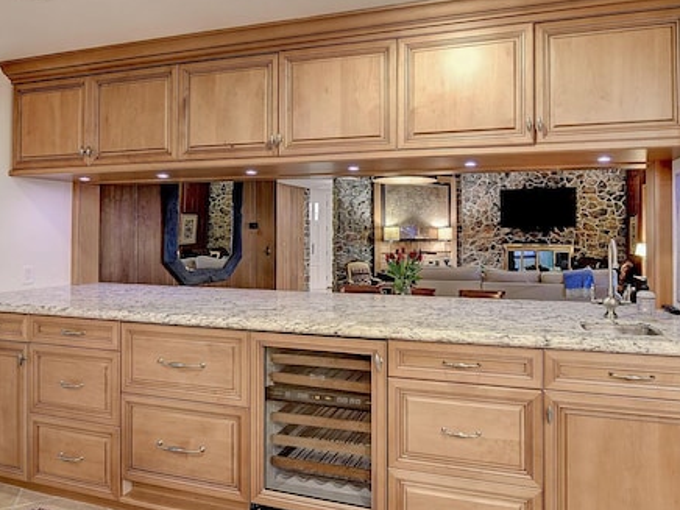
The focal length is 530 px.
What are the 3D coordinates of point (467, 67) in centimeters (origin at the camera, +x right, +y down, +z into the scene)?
(54, -78, 221)

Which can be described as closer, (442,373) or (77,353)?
(442,373)

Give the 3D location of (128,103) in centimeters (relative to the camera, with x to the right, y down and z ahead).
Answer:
(-109, -78, 289)

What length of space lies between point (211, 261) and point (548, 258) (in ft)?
20.7

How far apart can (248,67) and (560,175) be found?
7.05m

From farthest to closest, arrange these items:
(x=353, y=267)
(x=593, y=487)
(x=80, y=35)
(x=353, y=267) > (x=80, y=35) > (x=593, y=487)

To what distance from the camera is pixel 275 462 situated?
2.19 metres

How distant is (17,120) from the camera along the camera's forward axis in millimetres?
3230

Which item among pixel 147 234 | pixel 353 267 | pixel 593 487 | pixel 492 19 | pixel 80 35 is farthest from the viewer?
pixel 353 267

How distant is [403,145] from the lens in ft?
7.55

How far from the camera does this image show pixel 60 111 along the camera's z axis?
3097 millimetres

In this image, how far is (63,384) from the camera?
101 inches

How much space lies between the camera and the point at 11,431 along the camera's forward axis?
2.71m

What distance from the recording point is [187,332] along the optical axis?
7.53 ft

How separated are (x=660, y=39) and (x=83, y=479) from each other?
3104 millimetres

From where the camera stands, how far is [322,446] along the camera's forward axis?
2.12 meters

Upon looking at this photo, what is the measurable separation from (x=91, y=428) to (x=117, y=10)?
188cm

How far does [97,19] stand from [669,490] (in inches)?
118

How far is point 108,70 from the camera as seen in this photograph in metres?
2.95

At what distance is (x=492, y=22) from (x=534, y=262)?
6.82 metres

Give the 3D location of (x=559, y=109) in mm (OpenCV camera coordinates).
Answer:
(874, -575, 2055)

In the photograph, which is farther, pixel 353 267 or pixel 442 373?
pixel 353 267

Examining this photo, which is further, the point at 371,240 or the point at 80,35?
the point at 371,240
